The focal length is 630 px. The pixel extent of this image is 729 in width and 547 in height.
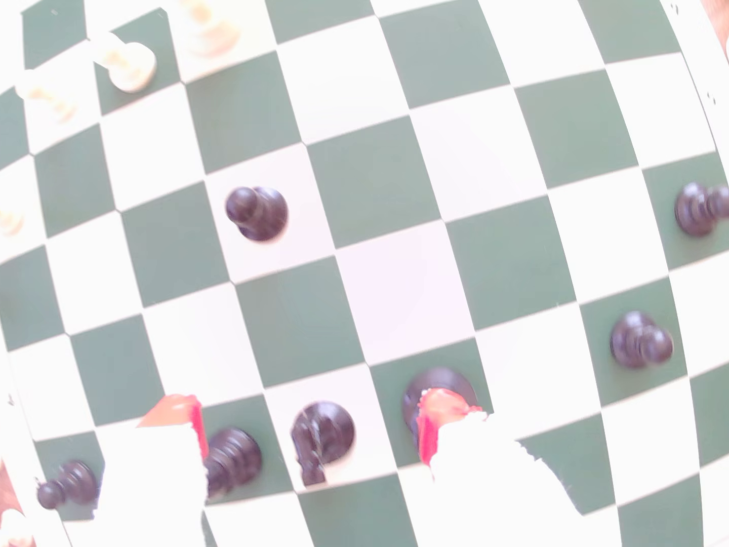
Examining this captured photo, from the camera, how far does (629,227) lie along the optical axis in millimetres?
197

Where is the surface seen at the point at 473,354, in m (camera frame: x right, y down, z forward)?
(0.036, 0.026, 0.202)

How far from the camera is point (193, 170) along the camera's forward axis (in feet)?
0.69

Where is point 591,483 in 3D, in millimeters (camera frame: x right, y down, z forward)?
(81, 74, 198)

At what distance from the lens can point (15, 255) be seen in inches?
8.56

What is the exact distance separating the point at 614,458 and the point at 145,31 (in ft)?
0.78

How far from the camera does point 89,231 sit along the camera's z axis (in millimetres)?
214

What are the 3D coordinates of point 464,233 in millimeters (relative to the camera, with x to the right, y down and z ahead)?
(33, -13, 202)

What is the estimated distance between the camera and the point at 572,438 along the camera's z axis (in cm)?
19.9

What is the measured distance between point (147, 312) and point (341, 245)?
7.4cm

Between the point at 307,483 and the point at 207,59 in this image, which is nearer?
the point at 307,483

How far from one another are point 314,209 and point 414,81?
56 mm

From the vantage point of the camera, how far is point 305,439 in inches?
6.79

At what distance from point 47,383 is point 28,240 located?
0.190ft

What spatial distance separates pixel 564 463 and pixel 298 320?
0.343ft

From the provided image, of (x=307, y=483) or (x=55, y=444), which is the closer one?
(x=307, y=483)

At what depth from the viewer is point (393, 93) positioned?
0.670 ft

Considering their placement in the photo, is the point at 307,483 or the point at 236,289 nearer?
the point at 307,483

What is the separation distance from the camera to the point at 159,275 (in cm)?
21.1

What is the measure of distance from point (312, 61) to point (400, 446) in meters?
0.14

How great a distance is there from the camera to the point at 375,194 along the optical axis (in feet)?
0.67
